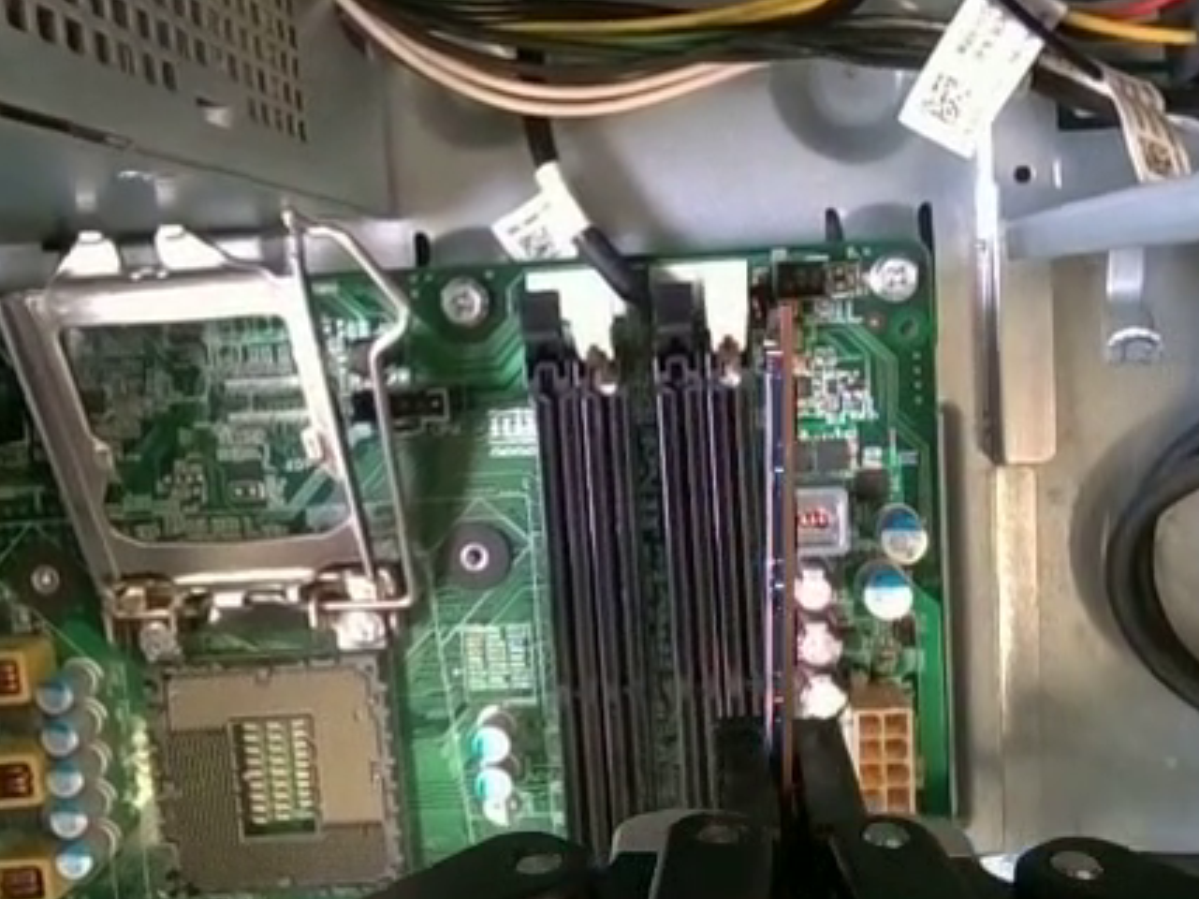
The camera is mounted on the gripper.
Q: After releasing the open CPU socket, which way in the camera image should the wrist move to get to the white plug, left or right?
A: right
Q: If this photo were rotated 180 degrees, which side would the open CPU socket be on, right or left?
A: right
Q: To remove the white plug from the shot by discarding one half, left or right, which half goes?
A: right
